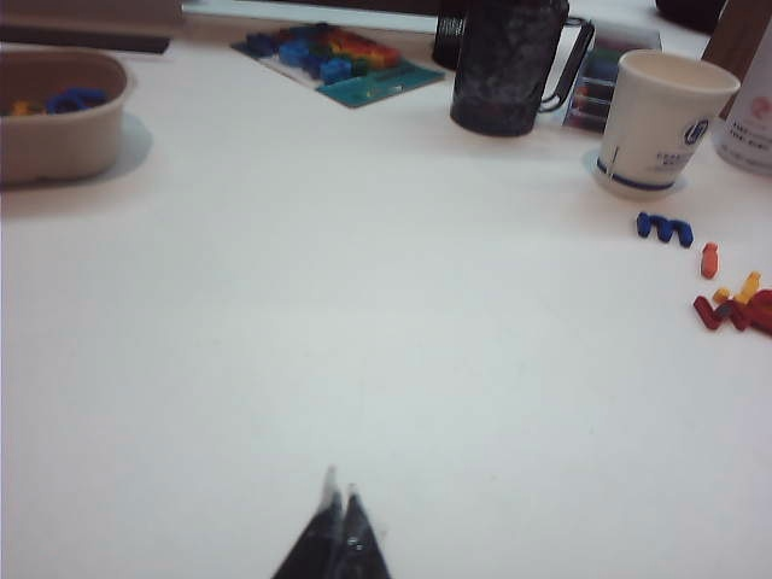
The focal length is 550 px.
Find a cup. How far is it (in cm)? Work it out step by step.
Pixel: (668, 99)
Endpoints: (651, 198), (683, 56)
Apparent size = √((683 - 651)² + (198 - 56)²) = 146 px
True size ≈ 9.8 cm
Depth = focal length × true size / apparent size = 550 × 9.8 / 146 = 36.9 cm
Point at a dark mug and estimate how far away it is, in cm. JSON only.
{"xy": [510, 36], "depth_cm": 40.3}
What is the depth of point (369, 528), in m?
0.177
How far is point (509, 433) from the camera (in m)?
0.230
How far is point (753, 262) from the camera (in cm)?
34.9
